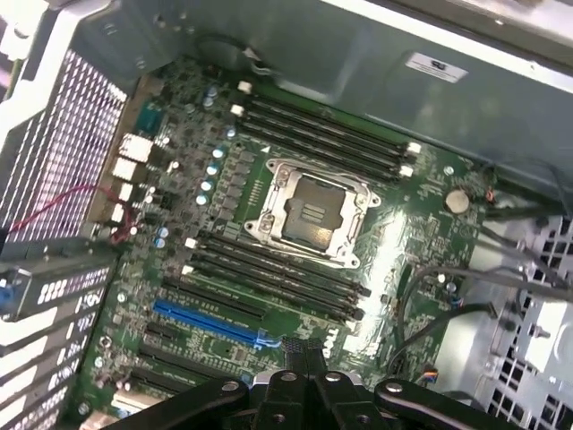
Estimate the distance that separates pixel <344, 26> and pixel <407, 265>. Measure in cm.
20.2
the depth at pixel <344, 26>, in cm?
19.2
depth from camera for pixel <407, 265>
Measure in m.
0.309
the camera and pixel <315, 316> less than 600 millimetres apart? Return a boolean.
True
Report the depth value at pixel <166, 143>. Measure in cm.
30.2
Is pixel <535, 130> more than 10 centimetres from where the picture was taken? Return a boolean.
True
